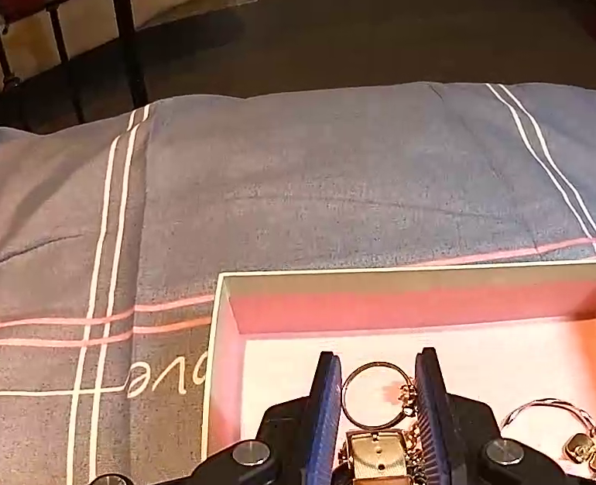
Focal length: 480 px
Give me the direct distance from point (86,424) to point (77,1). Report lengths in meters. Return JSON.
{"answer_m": 1.221}
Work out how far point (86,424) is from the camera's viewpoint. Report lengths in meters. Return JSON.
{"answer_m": 0.214}
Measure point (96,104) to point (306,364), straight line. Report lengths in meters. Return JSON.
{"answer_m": 1.350}
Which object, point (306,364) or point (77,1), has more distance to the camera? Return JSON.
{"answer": "point (77,1)"}
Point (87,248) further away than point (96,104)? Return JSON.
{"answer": false}
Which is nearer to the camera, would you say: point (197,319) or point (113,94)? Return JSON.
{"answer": "point (197,319)"}
